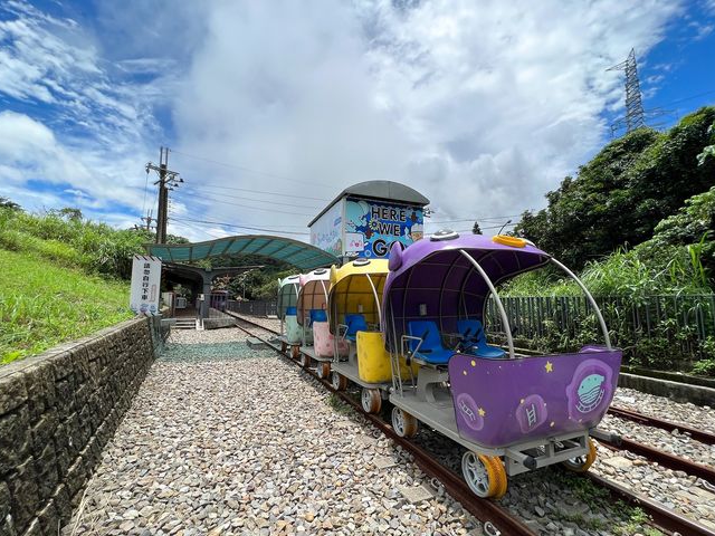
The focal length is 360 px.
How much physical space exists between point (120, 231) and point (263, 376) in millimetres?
18019

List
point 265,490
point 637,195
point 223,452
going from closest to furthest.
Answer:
point 265,490 < point 223,452 < point 637,195

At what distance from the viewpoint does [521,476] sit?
3.87m

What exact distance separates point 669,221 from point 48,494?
14281mm

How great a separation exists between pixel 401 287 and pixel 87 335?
4537mm

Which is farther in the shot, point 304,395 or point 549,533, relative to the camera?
point 304,395

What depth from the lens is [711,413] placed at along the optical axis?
5535 millimetres

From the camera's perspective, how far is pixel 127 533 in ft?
10.1

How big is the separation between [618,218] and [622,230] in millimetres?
606

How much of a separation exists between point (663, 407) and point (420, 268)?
15.1ft

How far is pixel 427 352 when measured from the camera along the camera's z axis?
5.00m

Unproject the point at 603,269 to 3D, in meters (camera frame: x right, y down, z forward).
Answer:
(6.22, 0.04, 9.05)

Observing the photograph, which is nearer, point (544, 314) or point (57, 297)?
point (57, 297)

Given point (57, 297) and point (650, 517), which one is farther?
point (57, 297)

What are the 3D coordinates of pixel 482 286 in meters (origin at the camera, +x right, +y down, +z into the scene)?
(2.19, 0.33, 6.29)

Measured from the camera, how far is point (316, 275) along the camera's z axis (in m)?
9.17

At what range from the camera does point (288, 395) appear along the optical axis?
711 cm

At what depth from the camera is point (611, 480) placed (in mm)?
3721

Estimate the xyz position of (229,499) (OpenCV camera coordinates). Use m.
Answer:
(-1.27, 2.30, 3.55)

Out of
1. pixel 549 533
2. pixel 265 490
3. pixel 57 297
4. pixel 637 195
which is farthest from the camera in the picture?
pixel 637 195

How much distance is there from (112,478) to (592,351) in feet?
16.7

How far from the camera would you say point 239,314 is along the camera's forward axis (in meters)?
34.7

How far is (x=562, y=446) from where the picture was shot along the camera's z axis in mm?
3595
